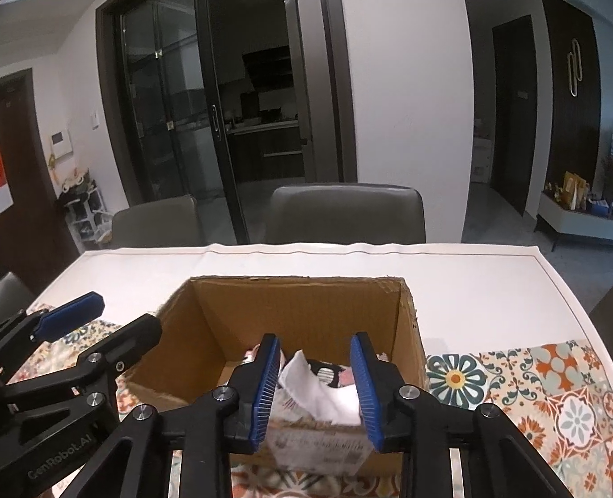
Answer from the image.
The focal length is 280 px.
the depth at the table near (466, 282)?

I'd say 439 mm.

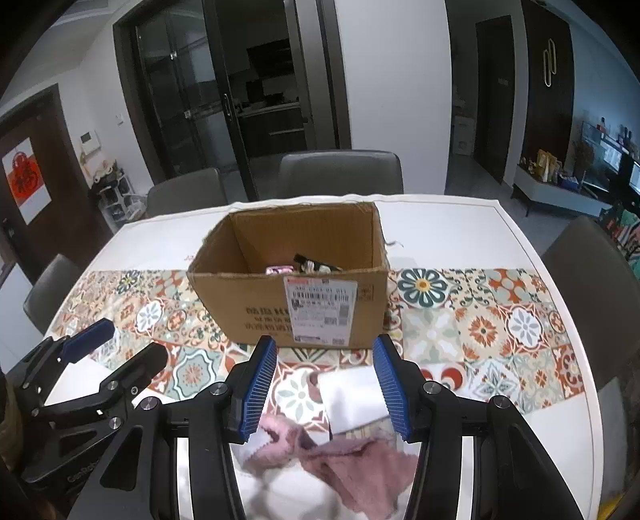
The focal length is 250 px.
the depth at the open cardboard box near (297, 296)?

I'd say 259 mm.

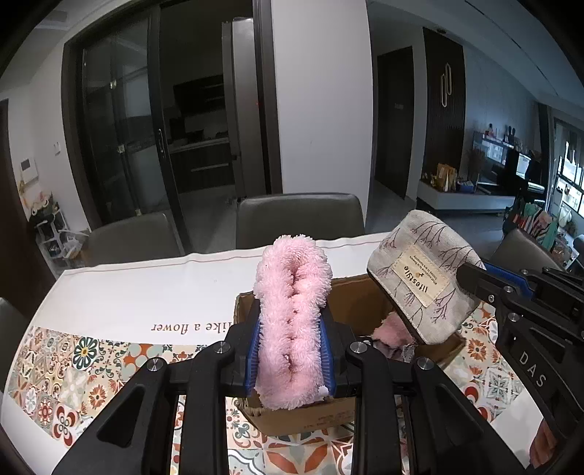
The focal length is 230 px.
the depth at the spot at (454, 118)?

I'd say 1760 mm.

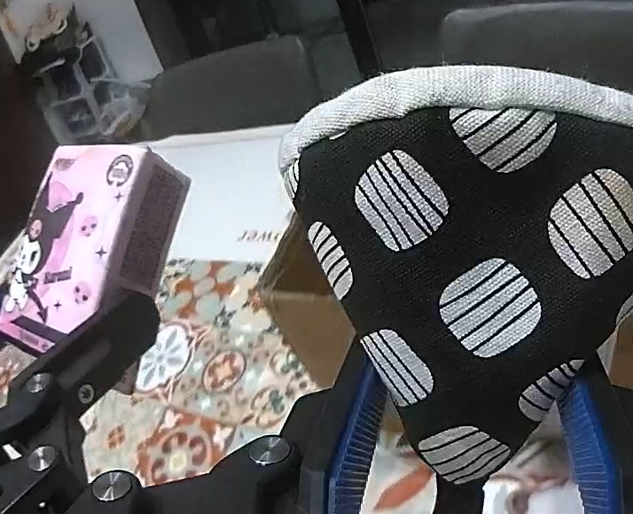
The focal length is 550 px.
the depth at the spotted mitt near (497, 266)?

I'd say 93 mm.

